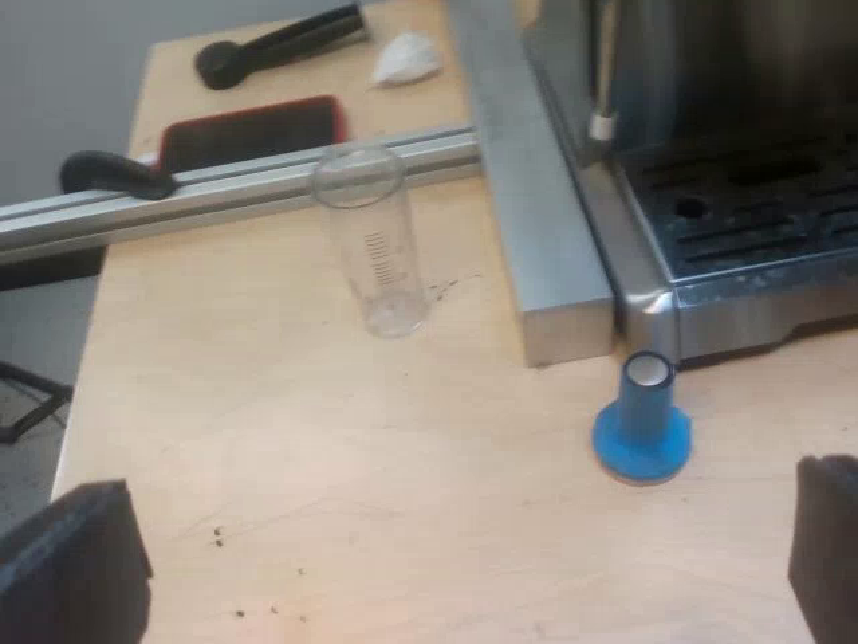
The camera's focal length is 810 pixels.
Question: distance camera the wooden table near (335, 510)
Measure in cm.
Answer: 43.6 centimeters

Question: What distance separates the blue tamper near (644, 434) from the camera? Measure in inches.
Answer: 15.9 inches

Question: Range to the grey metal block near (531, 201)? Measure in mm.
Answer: 498 millimeters

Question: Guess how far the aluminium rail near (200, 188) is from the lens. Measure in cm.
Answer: 59.4 centimeters

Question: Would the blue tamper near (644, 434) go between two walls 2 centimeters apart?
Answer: No

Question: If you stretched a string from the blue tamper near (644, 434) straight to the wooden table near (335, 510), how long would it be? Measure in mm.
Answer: 166 millimeters

